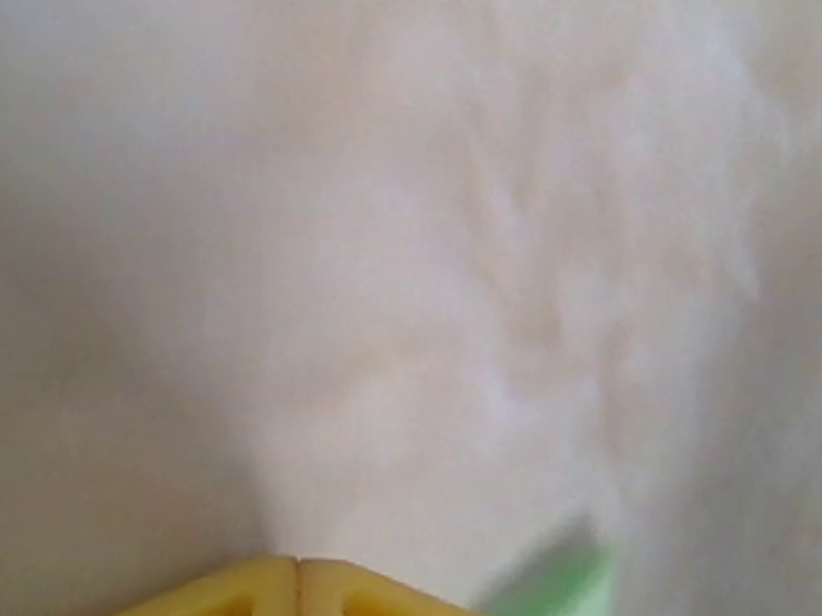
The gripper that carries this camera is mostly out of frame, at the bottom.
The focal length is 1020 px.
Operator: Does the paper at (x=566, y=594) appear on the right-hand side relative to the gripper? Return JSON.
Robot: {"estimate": true}
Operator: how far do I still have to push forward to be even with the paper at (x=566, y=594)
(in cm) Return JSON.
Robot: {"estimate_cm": 3.7}
